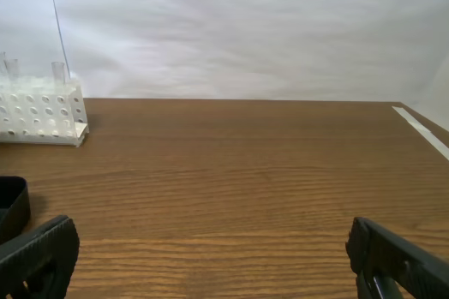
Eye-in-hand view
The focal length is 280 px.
The left-right offset of the rack at [16, 117] with respect to the end effector is 30 centimetres left.
In the gripper's forward direction, the gap from the tips to the rack at [16, 117] measures 31 centimetres.
